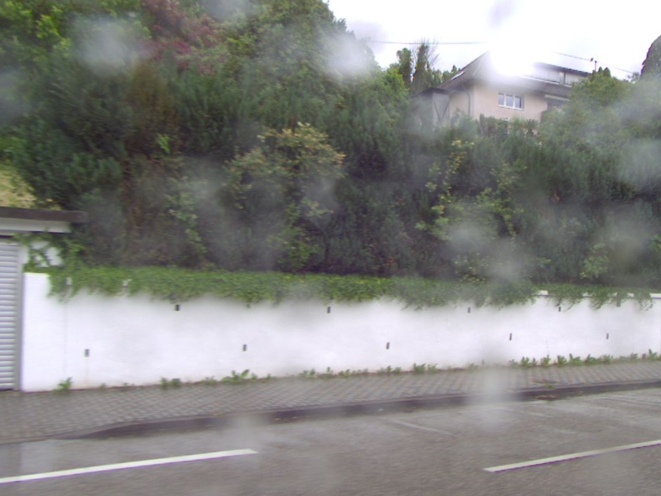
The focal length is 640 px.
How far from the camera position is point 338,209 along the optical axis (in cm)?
1197

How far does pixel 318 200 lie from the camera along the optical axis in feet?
38.9

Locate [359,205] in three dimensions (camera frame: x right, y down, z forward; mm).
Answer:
(578, -777, 12397)

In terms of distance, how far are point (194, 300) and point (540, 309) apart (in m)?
7.88

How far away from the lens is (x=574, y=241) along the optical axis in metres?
15.0

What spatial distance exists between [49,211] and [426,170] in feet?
22.8

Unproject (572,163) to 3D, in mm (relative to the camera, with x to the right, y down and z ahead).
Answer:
(5659, -1902, 14846)

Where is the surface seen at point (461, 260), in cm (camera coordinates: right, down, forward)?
(268, 24, 1300)

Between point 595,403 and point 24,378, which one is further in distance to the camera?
point 595,403

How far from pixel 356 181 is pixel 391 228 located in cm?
116

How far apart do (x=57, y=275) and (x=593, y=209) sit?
12.3 metres

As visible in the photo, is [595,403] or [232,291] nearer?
[232,291]

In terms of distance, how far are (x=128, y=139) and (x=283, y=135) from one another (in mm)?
2556

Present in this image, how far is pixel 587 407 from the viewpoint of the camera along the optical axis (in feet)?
47.8

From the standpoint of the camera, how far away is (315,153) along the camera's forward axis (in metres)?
11.5

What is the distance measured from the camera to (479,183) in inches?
542

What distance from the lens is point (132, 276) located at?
9.95m

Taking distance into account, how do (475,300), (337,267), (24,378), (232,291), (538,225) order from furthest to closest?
(538,225) → (475,300) → (337,267) → (232,291) → (24,378)

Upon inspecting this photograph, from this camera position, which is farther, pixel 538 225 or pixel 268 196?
pixel 538 225

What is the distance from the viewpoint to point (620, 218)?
15.8 meters

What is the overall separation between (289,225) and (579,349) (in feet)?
25.6

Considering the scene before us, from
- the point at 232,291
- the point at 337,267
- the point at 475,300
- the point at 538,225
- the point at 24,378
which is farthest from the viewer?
the point at 538,225

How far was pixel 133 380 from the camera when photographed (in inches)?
391
